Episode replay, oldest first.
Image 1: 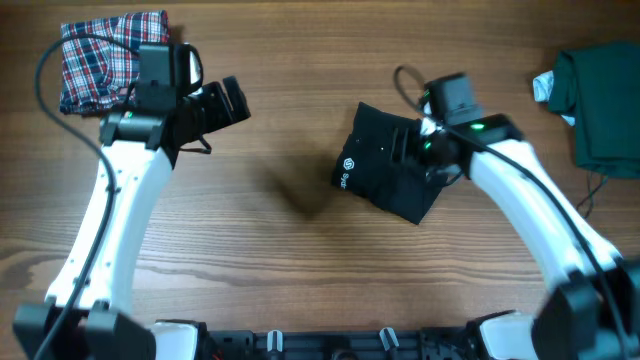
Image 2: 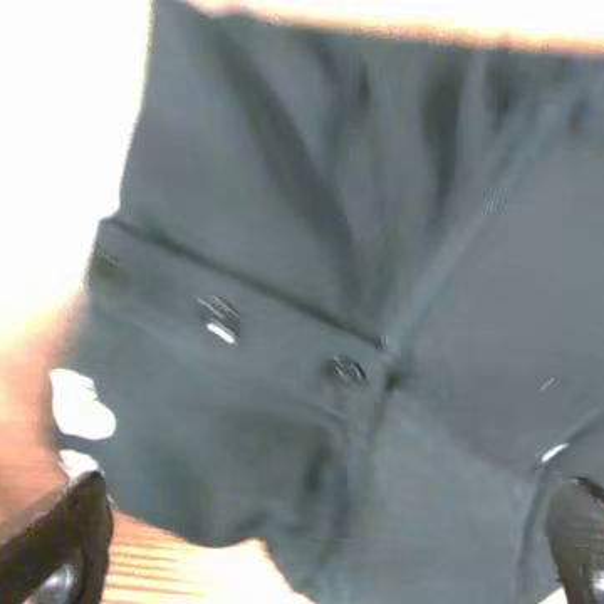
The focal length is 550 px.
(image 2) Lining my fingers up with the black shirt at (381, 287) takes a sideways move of 0.6 inches right.
